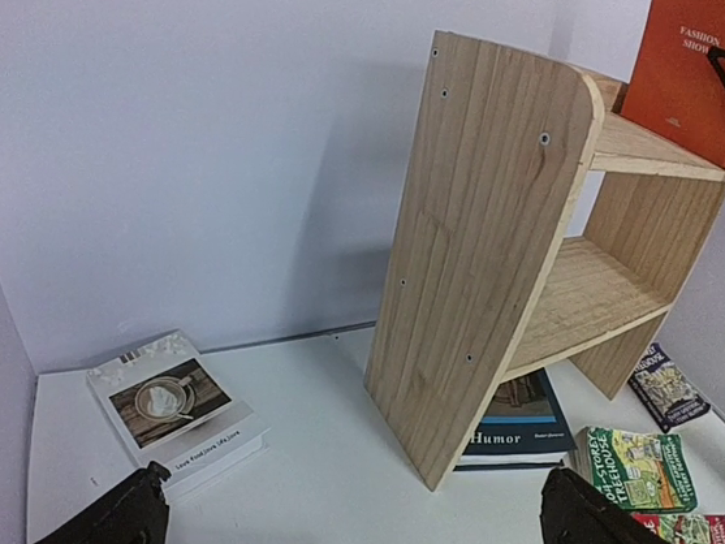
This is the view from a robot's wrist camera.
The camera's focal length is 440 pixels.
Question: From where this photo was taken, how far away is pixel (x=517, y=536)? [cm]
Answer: Roughly 45.0 centimetres from the viewpoint.

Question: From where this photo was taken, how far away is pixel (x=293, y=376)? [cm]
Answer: Roughly 63.2 centimetres from the viewpoint.

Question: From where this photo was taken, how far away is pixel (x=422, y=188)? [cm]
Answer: Roughly 44.5 centimetres from the viewpoint.

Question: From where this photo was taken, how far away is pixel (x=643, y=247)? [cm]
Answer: Roughly 58.9 centimetres from the viewpoint.

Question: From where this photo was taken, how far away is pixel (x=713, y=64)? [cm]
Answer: Roughly 37.7 centimetres from the viewpoint.

